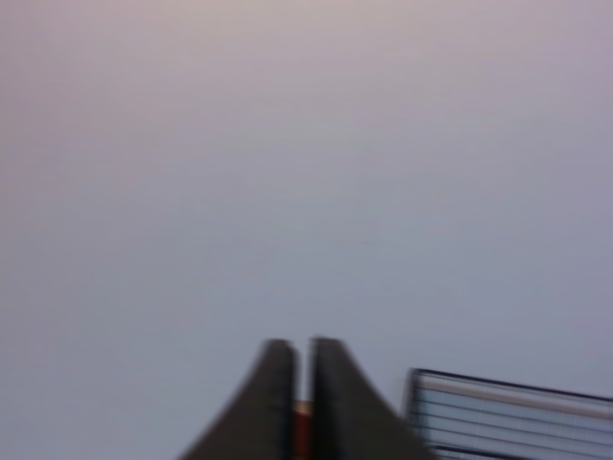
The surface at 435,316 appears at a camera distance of 56.2 cm.
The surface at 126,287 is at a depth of 53.8 cm.
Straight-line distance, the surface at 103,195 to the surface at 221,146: 11.8 cm.
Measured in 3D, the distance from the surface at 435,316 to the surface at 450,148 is 16.2 cm.
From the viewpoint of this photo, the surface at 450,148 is 55.2 cm away.
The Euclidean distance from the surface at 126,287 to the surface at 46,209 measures 10.2 cm.
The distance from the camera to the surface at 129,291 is 53.8 cm.
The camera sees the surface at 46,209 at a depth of 52.9 cm.
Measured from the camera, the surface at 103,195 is 53.2 cm away.
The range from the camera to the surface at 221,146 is 53.8 cm.
